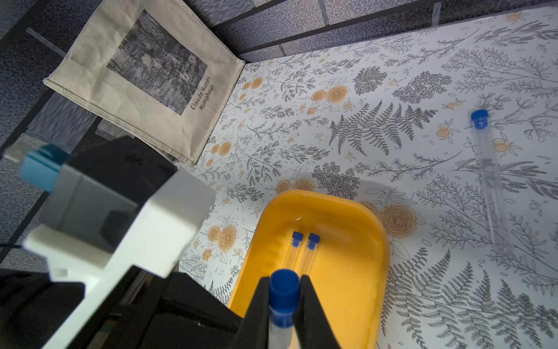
What side-to-side motion aligns the claw with the yellow tray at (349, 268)? Answer in centimetres. Use signs: + is right.
8.6
Would the yellow tray remain out ahead of the end effector after it moves 5 centimeters forward? Yes or no?
Yes
